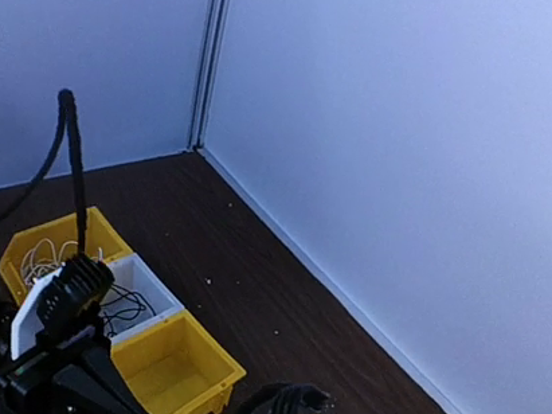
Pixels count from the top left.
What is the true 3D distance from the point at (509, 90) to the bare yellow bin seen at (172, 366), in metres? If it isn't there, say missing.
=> around 0.554 m
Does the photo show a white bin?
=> yes
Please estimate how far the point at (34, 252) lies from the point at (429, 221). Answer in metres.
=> around 0.574 m
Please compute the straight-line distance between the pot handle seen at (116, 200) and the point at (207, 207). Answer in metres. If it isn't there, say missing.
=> missing
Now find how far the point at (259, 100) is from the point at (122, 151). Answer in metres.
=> around 0.341 m
